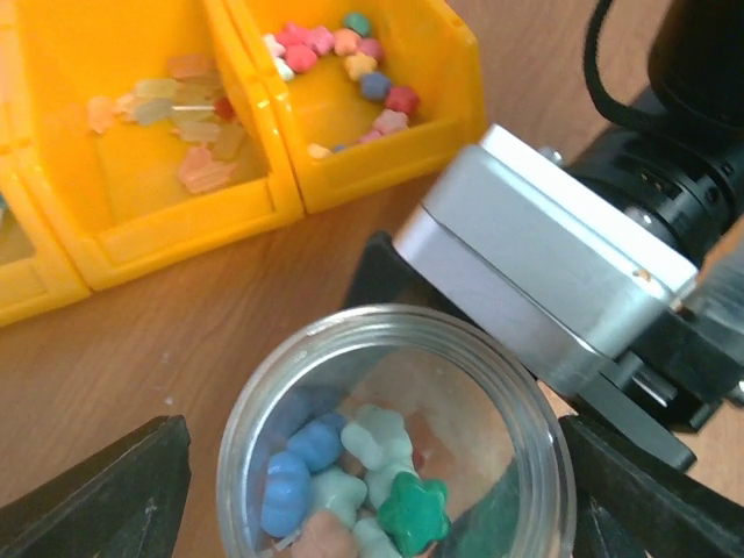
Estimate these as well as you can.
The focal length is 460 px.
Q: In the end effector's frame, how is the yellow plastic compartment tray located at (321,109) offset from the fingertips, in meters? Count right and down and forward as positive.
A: [-0.036, -0.046, +0.280]
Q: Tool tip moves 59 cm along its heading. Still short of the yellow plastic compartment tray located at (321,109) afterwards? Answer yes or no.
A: No
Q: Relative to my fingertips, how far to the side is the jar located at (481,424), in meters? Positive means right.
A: +0.026
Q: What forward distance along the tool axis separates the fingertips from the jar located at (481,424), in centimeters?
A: 1.1
